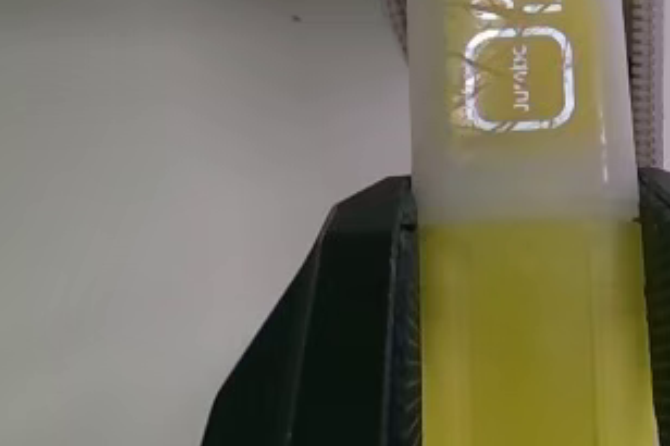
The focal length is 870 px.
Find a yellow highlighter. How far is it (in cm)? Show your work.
Location: (510, 7)
Opposite edges: (413, 93), (619, 86)
Apparent span = sqrt((619 - 413)**2 + (93 - 86)**2) = 206 px
Actual span ~ 2.3 cm
Distance = focal length * actual span / apparent span = 870 * 2.3 / 206 = 9.7 cm
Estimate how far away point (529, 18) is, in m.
0.096
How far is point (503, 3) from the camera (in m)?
0.096
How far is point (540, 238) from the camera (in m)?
0.091
